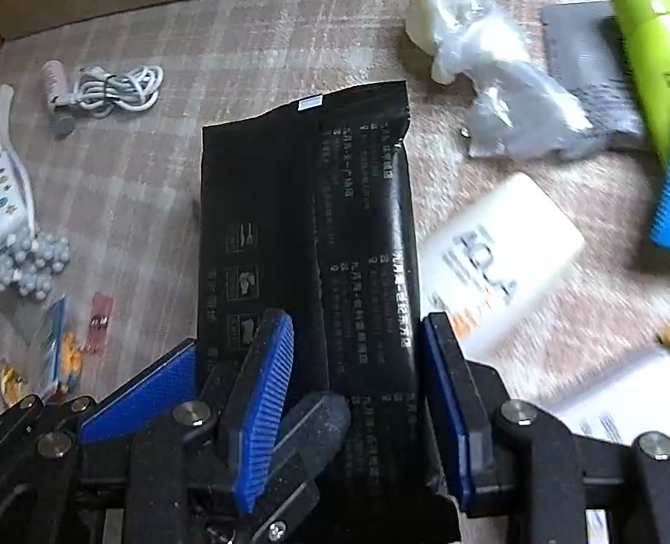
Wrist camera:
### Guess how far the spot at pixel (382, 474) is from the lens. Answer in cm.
Roughly 11.6 cm from the viewpoint.

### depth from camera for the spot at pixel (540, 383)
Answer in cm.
Depth: 15.8 cm.

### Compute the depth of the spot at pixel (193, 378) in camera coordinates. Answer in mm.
Roughly 143 mm from the viewpoint.

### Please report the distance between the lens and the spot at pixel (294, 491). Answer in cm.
Close to 9.4 cm.

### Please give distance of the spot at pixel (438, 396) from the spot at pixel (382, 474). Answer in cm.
I'd say 3.4 cm.

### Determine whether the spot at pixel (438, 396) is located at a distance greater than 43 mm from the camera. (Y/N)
Y

